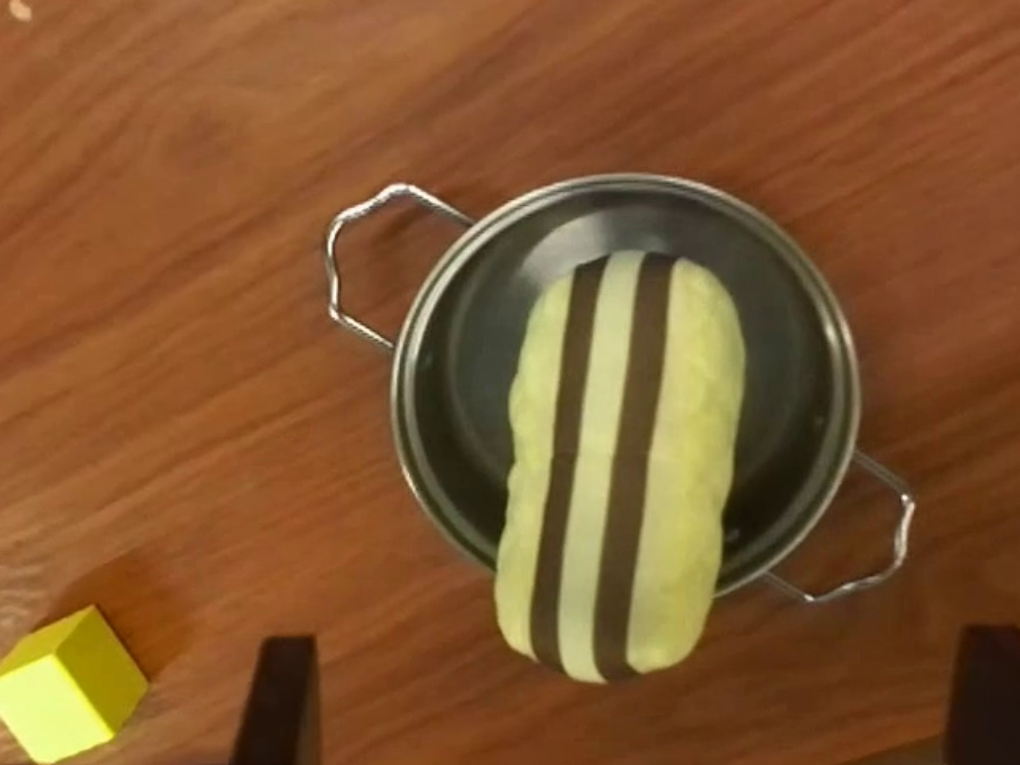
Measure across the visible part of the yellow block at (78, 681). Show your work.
Physical size ≈ 3.9 cm
Endpoints: (9, 730), (125, 648)
Apparent size = sqrt((125 - 9)^2 + (730 - 648)^2) = 142 px
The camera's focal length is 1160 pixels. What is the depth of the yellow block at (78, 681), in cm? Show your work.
Distance from the camera = focal length * physical size / apparent size = 1160 * 3.9 / 142 = 31.9 cm
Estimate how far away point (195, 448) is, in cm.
31.7
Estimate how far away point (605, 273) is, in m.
0.24
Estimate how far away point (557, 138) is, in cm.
26.2
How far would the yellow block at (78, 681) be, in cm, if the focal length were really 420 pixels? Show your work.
Distance from the camera = focal length * physical size / apparent size = 420 * 3.9 / 142 = 11.5 cm
